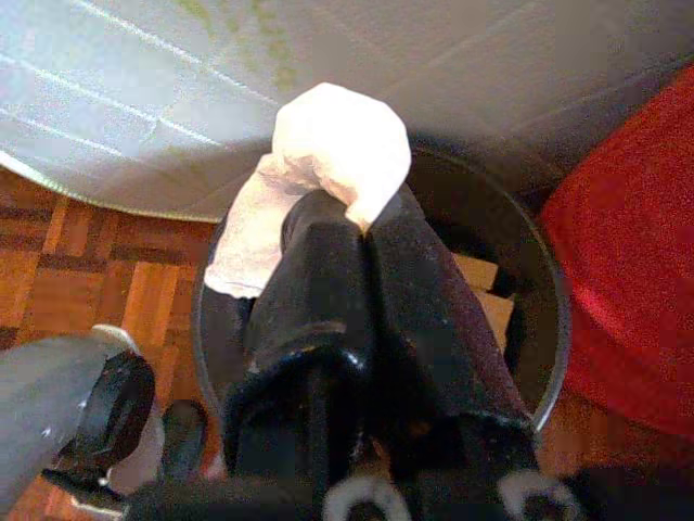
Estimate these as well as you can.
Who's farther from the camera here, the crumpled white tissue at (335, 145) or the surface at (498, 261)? the surface at (498, 261)
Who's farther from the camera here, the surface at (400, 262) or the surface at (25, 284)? the surface at (25, 284)
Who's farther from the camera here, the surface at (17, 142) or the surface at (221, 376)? the surface at (17, 142)
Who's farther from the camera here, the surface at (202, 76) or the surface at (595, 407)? the surface at (595, 407)
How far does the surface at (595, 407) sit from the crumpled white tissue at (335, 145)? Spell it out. twenty-four inches
